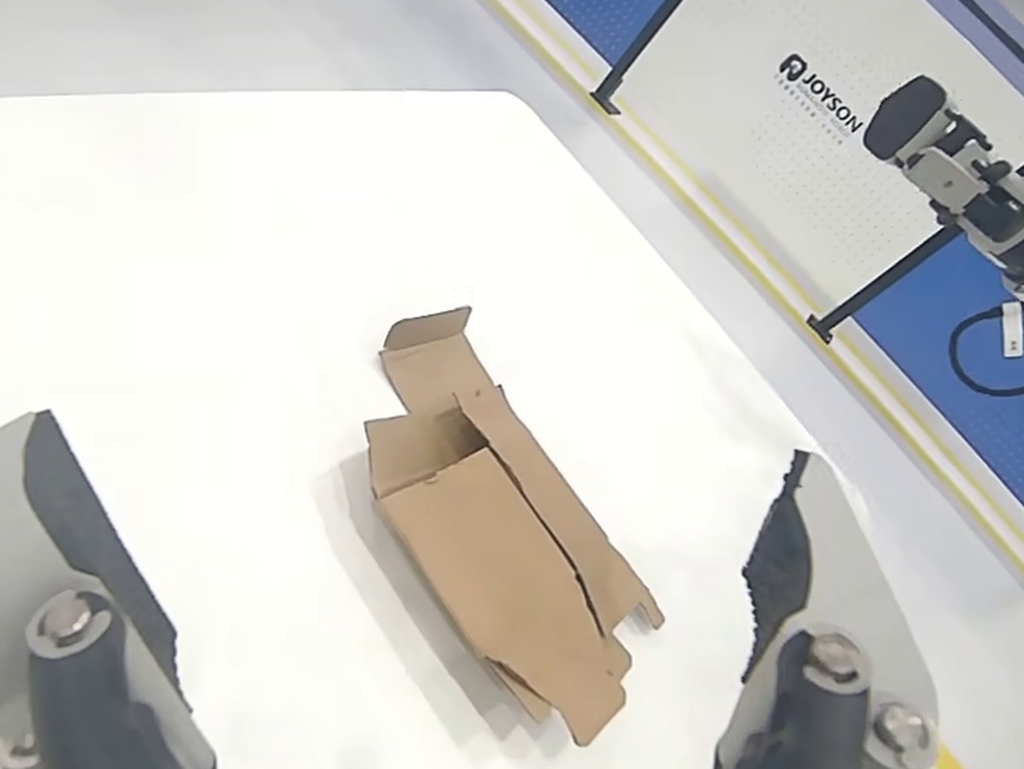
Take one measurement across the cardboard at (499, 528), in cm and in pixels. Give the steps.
True size ≈ 22.3 cm
Opposite edges: (384, 347), (616, 712)
Size in the image = √((616 − 384)² + (712 − 347)²) = 432 px
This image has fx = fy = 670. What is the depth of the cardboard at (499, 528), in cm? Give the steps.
Depth = focal length × true size ÷ size in the image = 670 × 22.3 ÷ 432 = 34.6 cm
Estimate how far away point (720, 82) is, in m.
2.687
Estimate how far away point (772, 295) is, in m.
2.805
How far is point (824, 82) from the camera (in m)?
2.475
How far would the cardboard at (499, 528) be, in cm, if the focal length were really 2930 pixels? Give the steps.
Depth = focal length × true size ÷ size in the image = 2930 × 22.3 ÷ 432 = 151.2 cm
